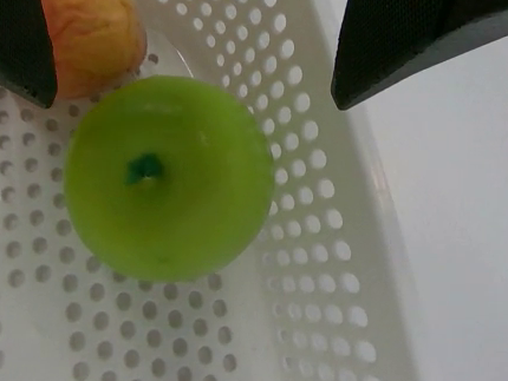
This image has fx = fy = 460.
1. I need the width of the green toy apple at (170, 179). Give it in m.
0.074
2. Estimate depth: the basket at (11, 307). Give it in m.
0.190
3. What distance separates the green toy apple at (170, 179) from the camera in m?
0.147
